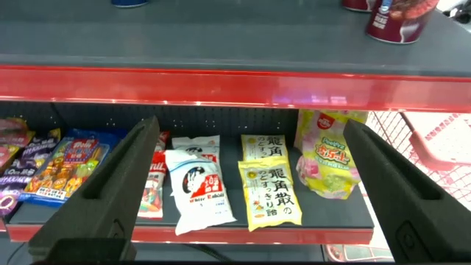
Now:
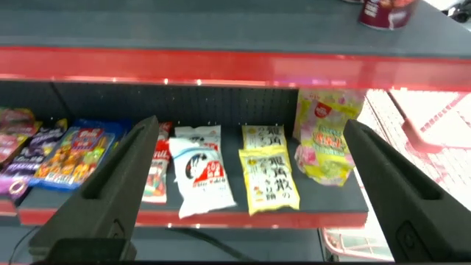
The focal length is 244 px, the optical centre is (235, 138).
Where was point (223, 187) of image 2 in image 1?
[221, 202]
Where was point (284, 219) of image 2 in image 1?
[287, 236]
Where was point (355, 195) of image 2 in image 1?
[359, 209]
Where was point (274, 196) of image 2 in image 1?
[275, 212]
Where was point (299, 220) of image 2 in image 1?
[303, 236]
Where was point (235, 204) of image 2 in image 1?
[234, 220]
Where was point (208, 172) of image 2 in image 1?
[206, 187]
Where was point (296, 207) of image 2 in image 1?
[299, 223]
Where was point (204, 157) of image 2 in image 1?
[201, 170]
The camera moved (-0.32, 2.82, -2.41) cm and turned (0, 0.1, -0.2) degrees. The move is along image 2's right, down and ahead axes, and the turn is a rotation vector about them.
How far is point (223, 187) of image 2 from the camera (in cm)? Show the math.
Match in image 1: (221, 202)
Lens distortion: small
With the camera's turn undone = (221, 202) rotated by (0, -0.1, 0.2) degrees = (220, 202)
Parallax in y = 202 - 187 = 15 px
Pixels from centre = 202 - 138 = 64 px
Depth = (focal length * move down - pixels from centre * move ahead) / parallax = (244 * 2.82 - 64 * (-2.41)) / 15 = (688.08 - (-154.24)) / 15 = 842.32 / 15 = 56.2 cm
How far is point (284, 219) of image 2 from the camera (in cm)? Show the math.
Match in image 1: (287, 236)
Lens distortion: small
With the camera's turn undone = (287, 236) rotated by (0, -0.1, 0.2) degrees = (286, 236)
Parallax in y = 236 - 219 = 17 px
Pixels from centre = 236 - 138 = 98 px
Depth = (focal length * move down - pixels from centre * move ahead) / parallax = (244 * 2.82 - 98 * (-2.41)) / 17 = (688.08 - (-236.18)) / 17 = 924.26 / 17 = 54.4 cm
